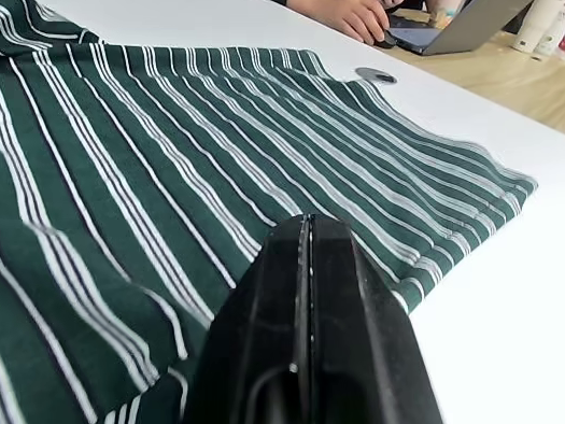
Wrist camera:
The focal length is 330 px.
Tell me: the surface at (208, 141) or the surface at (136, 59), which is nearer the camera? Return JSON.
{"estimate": "surface at (208, 141)"}
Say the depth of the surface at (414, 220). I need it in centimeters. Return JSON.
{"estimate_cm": 21.1}
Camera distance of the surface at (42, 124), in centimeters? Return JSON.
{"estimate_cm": 21.4}
